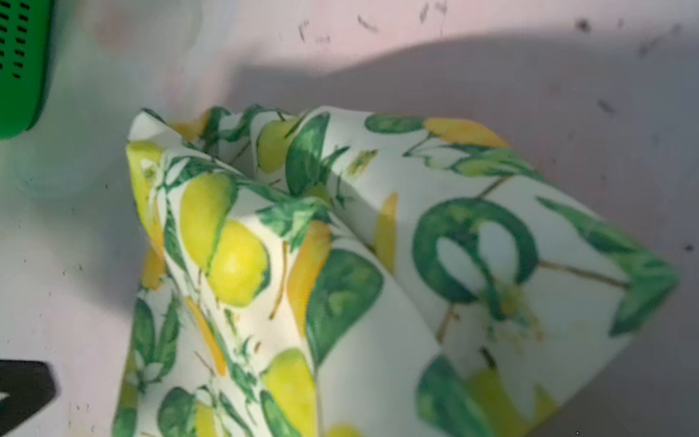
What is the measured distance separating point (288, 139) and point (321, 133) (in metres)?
0.013

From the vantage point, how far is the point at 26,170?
0.347 m

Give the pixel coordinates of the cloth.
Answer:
[333,318]

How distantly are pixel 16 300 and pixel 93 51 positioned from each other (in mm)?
170

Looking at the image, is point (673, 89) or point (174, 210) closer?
point (673, 89)

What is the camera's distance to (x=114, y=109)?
26.8 centimetres

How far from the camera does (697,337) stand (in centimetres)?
9.9

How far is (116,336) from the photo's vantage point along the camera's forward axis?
250mm

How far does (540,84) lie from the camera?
0.388ft

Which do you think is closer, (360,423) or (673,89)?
(360,423)

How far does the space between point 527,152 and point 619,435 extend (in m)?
0.061

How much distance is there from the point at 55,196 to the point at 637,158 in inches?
12.72

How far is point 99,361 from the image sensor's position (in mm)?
260

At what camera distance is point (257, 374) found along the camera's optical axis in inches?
4.89

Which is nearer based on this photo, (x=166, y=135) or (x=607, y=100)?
(x=607, y=100)

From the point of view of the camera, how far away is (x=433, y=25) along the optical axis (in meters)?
0.138

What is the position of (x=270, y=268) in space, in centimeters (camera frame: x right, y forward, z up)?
(-1.7, 10.8, -1.0)

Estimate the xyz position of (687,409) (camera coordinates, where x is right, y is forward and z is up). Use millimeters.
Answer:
(67, 100, -35)
